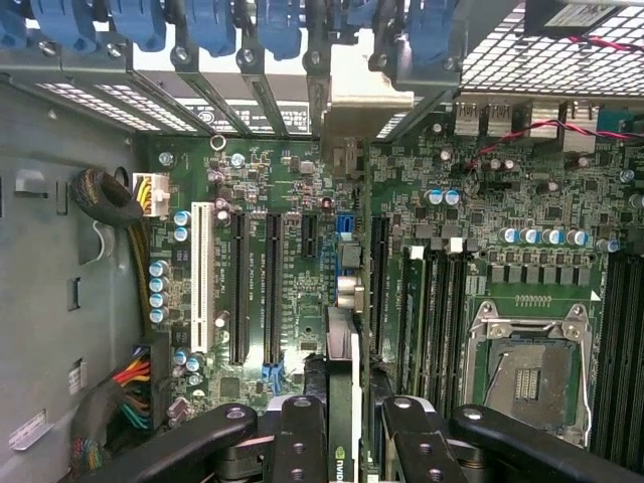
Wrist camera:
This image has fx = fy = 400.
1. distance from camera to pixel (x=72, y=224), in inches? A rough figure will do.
7 in
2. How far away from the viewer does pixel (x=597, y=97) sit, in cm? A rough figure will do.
19 cm
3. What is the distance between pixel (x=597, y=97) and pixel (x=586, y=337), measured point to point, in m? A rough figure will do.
0.14 m
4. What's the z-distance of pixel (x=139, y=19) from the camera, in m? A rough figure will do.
0.11 m
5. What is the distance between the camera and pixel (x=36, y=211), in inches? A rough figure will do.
6 in
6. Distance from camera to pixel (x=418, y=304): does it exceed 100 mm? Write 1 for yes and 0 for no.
1
